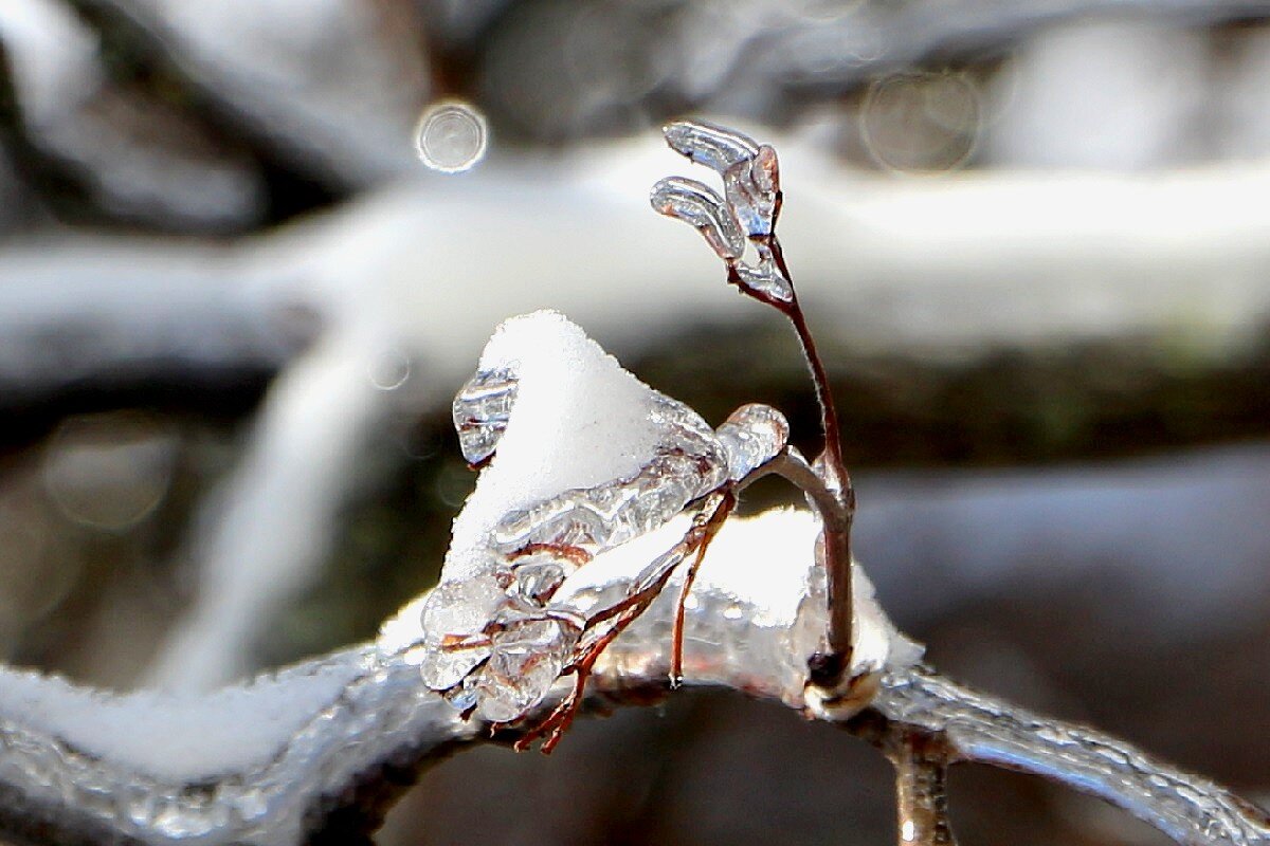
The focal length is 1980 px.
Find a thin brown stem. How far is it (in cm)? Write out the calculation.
Pixel: (839, 489)
Edges: (775, 237), (839, 679)
Apparent size = √((839 − 775)² + (679 − 237)²) = 447 px
Actual size ≈ 2.9 cm
Distance = focal length × actual size ÷ apparent size = 1980 × 2.9 ÷ 447 = 12.8 cm
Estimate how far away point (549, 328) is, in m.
0.127
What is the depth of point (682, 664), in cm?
13.8
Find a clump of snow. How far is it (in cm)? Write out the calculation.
Pixel: (545, 440)
Edges: (393, 650), (603, 351)
Apparent size = √((603 − 393)² + (650 − 351)²) = 365 px
Actual size ≈ 2.3 cm
Distance = focal length × actual size ÷ apparent size = 1980 × 2.3 ÷ 365 = 12.5 cm
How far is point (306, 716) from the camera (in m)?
0.144
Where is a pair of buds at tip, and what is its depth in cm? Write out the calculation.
Pixel: (729, 207)
Edges: (688, 121), (779, 304)
Apparent size = √((779 − 688)² + (304 − 121)²) = 204 px
Actual size ≈ 1.3 cm
Distance = focal length × actual size ÷ apparent size = 1980 × 1.3 ÷ 204 = 12.6 cm
